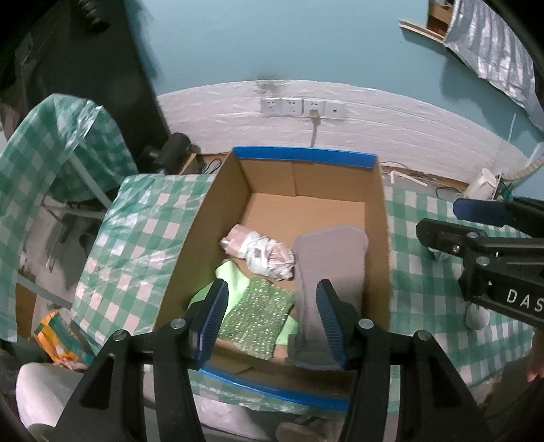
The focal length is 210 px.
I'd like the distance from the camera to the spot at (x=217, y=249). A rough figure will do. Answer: 304 millimeters
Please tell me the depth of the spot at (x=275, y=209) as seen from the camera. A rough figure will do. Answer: 371 millimeters
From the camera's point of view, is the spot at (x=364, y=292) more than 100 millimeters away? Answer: yes
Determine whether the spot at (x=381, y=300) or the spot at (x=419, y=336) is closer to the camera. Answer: the spot at (x=419, y=336)
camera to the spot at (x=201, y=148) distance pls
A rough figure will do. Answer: 985 millimeters
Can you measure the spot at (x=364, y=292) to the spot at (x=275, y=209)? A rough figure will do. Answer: 207 millimeters
